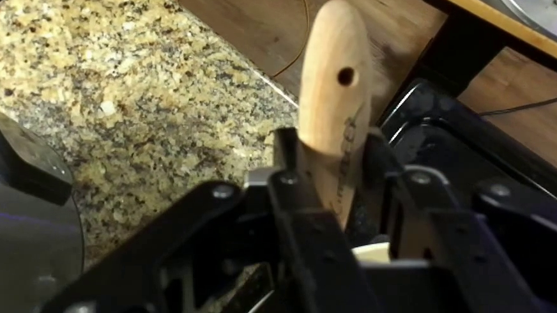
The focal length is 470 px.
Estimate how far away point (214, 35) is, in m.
0.486
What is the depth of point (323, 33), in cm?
14.4
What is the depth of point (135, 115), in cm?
45.8
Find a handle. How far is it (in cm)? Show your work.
Location: (336, 52)
Opposite edges: (299, 111), (369, 113)
Span in the image = √((369 − 299)² + (113 − 111)²) = 70 px
True span ≈ 2.2 cm
Distance from the camera = focal length × true span ÷ span in the image = 470 × 2.2 ÷ 70 = 14.8 cm
